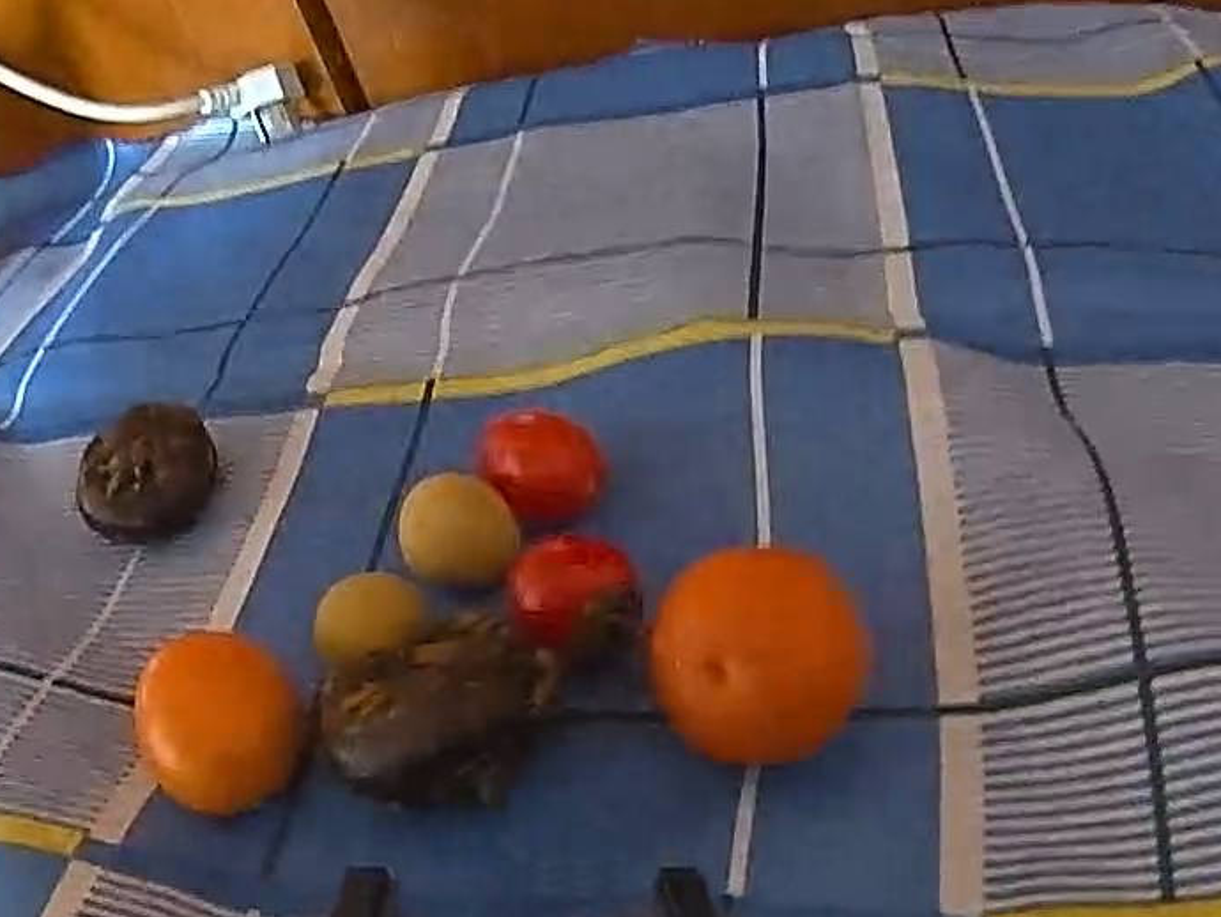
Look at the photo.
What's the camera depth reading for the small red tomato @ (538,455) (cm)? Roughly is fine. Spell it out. twenty-five centimetres
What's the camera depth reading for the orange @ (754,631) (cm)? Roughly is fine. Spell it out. eighteen centimetres
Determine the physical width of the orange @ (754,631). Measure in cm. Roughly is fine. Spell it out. four centimetres
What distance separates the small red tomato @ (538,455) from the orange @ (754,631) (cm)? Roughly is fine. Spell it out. eight centimetres
